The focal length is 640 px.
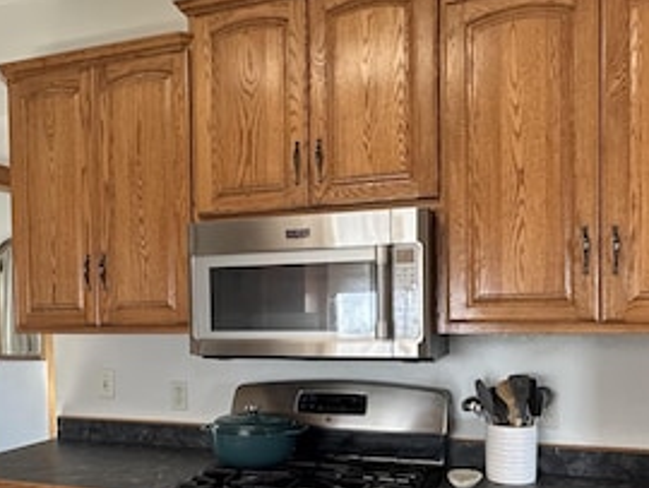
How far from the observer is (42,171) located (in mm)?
2324

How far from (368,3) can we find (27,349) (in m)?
3.95

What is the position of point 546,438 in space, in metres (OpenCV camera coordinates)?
(0.70, 0.62, 1.95)

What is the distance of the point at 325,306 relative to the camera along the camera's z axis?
1.86 meters

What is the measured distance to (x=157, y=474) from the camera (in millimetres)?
1975

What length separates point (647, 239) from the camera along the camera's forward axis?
163cm

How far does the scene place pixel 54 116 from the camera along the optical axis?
2.32 meters

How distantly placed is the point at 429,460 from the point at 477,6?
4.38 feet

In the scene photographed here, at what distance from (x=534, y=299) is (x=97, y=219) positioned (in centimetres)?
146

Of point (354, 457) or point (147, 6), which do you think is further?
point (147, 6)

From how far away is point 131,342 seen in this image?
2.54 meters

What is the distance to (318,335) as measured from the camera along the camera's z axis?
1.85 m

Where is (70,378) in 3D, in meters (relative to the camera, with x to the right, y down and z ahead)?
(-1.08, 0.59, 2.64)

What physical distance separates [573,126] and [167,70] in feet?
4.19

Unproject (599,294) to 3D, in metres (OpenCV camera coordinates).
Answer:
(0.71, 0.14, 1.65)

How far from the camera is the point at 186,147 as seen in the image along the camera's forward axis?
2140 mm

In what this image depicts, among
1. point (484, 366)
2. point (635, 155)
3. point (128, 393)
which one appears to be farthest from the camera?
point (128, 393)

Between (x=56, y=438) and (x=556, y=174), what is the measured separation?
85.7 inches

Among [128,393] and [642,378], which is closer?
[642,378]

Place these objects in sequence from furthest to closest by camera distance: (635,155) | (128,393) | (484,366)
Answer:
1. (128,393)
2. (484,366)
3. (635,155)

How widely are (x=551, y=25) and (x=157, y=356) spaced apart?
1.77 meters

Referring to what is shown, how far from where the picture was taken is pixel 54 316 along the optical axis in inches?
89.4

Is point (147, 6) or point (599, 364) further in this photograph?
point (147, 6)
